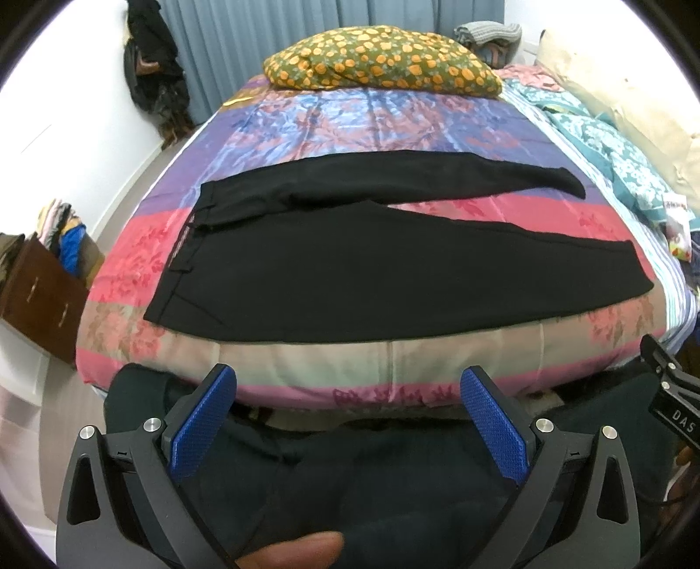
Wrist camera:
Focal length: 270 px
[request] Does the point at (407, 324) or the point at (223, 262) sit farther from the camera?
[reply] The point at (223, 262).
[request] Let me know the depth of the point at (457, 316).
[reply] 29.0 centimeters.
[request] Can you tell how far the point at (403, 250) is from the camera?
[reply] 34.3 centimeters.
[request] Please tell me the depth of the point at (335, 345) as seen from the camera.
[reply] 28.7 centimeters.
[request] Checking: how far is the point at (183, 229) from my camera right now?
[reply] 43.6 centimeters.
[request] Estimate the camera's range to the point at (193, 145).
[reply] 67.4 centimeters.
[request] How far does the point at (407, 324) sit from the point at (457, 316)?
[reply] 6.1 centimeters.
